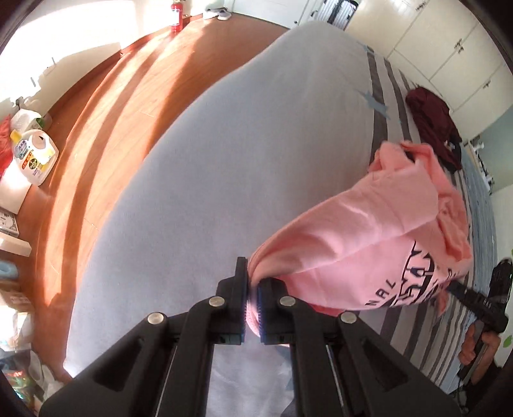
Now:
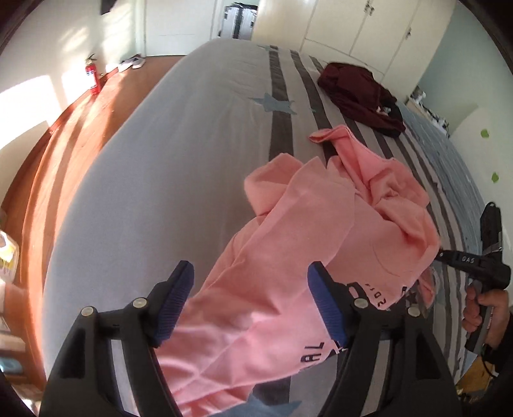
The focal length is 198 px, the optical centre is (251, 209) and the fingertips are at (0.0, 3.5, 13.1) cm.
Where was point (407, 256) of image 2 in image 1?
[446, 260]
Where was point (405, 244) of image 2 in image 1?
[446, 253]
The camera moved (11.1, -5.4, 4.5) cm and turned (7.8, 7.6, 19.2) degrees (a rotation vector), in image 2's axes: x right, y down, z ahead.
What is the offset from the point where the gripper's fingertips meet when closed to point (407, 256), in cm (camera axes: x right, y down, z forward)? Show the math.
In image 1: (446, 260)
Lens distortion: too large to triangulate
Estimated depth: about 17.2 cm
Right of the camera: about 18.1 cm
Down from the camera: about 5.4 cm
Offset = (right, down, depth) - fingertips = (18.1, 5.4, 17.2) - (0.0, 3.5, 13.1) = (18.1, 1.9, 4.1) cm
Is that point where the fingertips would close? no
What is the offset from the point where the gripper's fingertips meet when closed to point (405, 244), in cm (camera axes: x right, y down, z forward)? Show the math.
In image 1: (446, 253)
Lens distortion: too large to triangulate
Estimated depth: about 18.4 cm
Right of the camera: about 18.8 cm
Down from the camera: about 4.2 cm
Offset = (right, down, depth) - fingertips = (18.8, 4.2, 18.4) - (0.0, 3.5, 13.1) = (18.8, 0.7, 5.3) cm
Is that point where the fingertips would close? no
